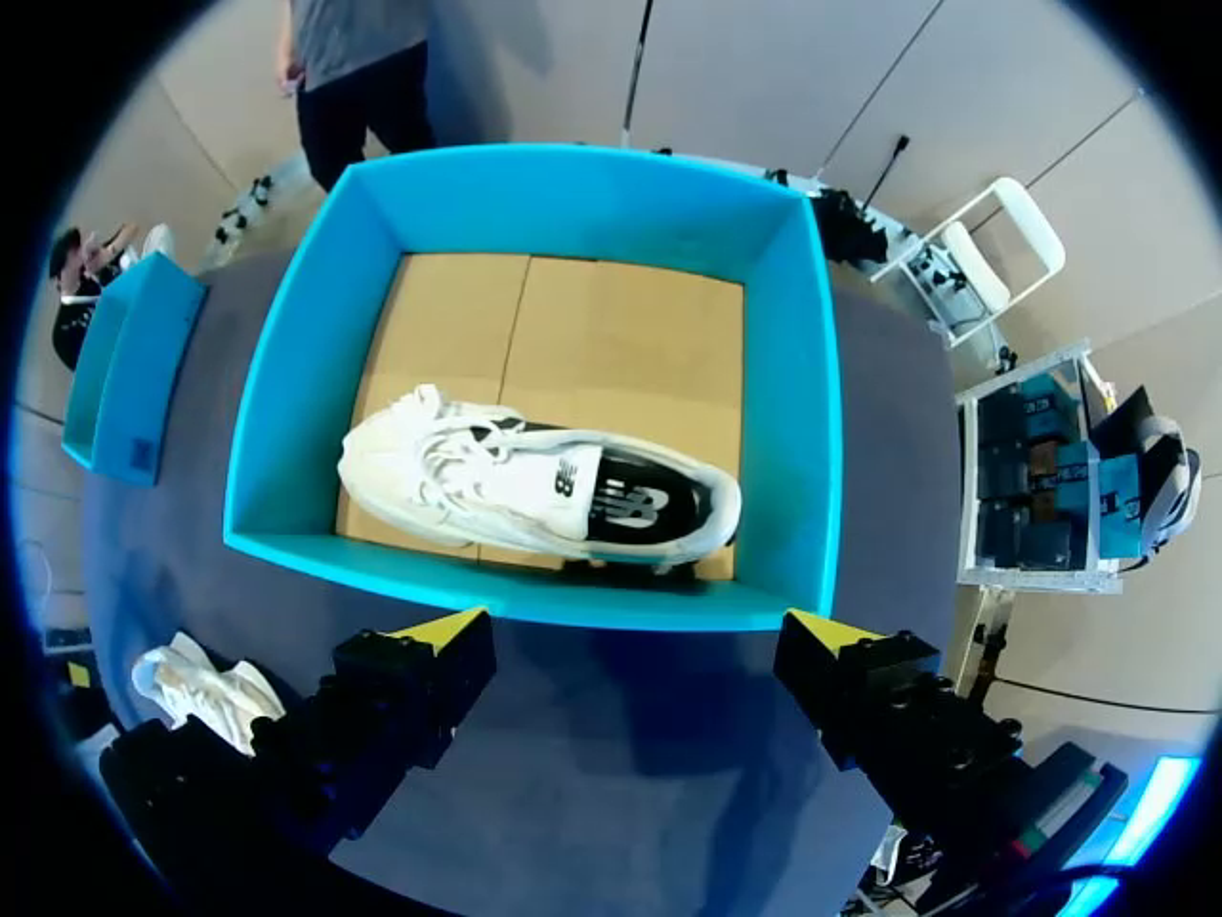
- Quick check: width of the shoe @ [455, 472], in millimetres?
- 70 mm
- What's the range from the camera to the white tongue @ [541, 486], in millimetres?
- 217 mm
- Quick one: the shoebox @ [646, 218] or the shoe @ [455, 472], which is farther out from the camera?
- the shoebox
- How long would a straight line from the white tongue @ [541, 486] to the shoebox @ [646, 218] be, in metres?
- 0.235 m
